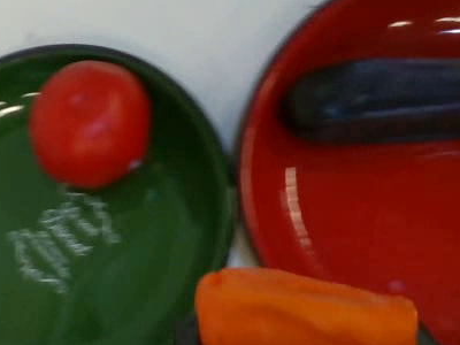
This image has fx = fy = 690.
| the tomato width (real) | 6.9 cm |
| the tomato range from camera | 38.4 cm |
